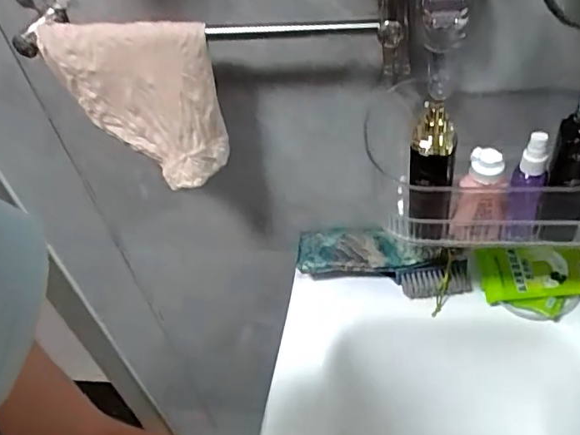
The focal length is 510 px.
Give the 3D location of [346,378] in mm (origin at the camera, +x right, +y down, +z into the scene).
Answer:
(73, 206, 652)

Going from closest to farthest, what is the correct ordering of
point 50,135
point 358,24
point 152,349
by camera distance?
point 358,24 → point 50,135 → point 152,349

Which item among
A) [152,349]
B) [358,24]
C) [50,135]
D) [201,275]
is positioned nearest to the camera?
[358,24]

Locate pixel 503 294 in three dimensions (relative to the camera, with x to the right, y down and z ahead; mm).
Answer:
(276, 101, 641)

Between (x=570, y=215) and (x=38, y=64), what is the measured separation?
605mm

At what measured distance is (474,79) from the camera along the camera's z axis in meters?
0.526

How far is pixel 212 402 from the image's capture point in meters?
0.980

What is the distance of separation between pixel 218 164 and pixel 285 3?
191 millimetres

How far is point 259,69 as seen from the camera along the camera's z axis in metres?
0.580

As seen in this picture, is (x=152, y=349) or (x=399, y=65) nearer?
(x=399, y=65)

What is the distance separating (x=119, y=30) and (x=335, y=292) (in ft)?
1.322

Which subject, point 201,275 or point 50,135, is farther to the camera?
point 201,275

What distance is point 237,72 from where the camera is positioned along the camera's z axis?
0.587 meters

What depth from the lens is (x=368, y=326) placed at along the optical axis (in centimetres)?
66.5

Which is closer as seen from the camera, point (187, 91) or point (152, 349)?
point (187, 91)

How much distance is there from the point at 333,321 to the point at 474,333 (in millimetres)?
181

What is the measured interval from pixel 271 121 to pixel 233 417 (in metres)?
0.625

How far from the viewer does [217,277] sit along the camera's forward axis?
33.05 inches

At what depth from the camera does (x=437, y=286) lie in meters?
0.666

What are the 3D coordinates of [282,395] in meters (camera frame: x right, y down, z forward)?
(-0.009, 0.227, 0.656)

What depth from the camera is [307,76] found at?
563 mm

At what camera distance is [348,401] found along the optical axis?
64.7 cm

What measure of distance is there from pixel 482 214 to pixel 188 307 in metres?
0.556
